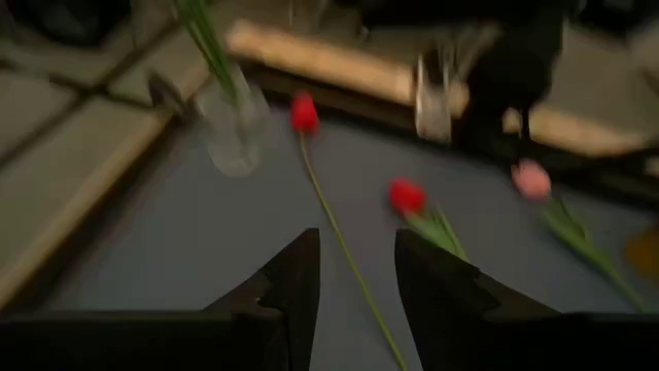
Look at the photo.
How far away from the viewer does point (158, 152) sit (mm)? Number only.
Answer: 371
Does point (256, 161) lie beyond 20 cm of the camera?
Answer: Yes.
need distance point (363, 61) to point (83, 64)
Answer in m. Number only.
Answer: 1.836
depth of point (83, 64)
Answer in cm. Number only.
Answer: 173.5
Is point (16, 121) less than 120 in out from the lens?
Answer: Yes.
